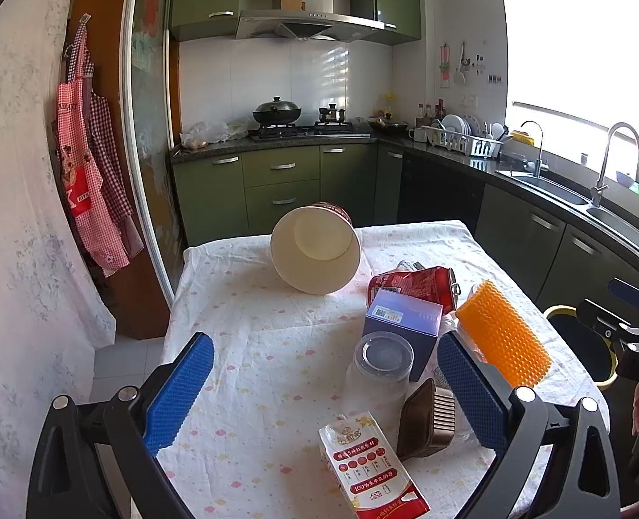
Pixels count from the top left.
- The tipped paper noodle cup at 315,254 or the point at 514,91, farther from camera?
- The point at 514,91, I'd say.
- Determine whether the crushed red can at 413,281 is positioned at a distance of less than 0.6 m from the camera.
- yes
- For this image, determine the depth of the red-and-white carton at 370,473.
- I'd say 0.167 m.
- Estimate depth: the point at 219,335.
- It's about 0.341 m away.
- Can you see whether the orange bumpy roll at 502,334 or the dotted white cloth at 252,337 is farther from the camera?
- It would be the dotted white cloth.
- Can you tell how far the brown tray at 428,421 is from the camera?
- 0.185 m, roughly.
